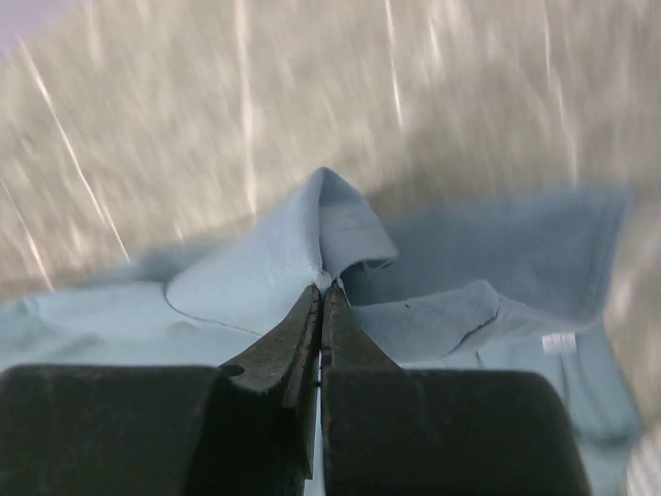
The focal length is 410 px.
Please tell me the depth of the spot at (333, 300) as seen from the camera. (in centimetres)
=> ~12.5 centimetres
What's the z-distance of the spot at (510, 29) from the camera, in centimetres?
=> ~24.6 centimetres
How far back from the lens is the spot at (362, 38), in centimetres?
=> ~27.5 centimetres
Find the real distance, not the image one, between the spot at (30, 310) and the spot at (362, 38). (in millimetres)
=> ~410 millimetres
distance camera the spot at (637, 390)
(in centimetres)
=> ~24.9 centimetres
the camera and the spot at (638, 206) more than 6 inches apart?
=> yep
